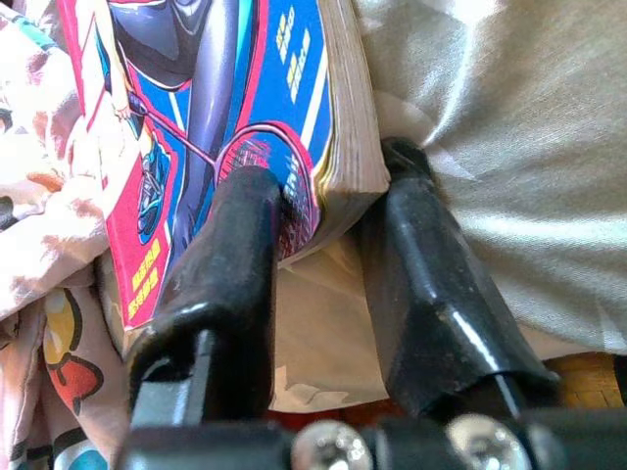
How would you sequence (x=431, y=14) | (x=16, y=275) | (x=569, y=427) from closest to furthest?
(x=569, y=427), (x=431, y=14), (x=16, y=275)

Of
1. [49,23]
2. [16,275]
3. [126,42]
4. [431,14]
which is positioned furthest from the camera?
[49,23]

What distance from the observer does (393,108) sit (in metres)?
0.081

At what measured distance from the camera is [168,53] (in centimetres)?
12.7

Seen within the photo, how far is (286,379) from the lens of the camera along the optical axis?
13.8cm

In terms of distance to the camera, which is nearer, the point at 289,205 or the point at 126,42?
the point at 289,205

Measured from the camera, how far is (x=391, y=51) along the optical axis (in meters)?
0.078

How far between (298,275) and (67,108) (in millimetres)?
181

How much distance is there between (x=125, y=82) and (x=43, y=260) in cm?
9.8

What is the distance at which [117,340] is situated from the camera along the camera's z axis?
209 mm

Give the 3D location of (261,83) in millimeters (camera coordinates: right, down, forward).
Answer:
(-11, -34, 90)

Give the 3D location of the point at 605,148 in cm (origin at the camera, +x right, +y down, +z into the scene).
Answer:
(5.1, -1.4, 6.7)

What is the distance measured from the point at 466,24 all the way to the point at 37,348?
0.259 m

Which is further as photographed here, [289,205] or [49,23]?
[49,23]

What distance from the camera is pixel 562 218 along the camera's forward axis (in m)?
0.075

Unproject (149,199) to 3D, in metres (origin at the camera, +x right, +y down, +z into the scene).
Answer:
(-0.061, -0.012, 0.151)

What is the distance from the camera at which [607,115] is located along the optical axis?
0.065 meters

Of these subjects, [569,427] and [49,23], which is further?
[49,23]

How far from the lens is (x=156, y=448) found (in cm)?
4.9

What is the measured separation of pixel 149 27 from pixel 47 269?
12.8 centimetres

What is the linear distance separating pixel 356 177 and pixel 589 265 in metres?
0.049

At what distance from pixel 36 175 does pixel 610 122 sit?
234 mm

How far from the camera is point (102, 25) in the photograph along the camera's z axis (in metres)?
0.160
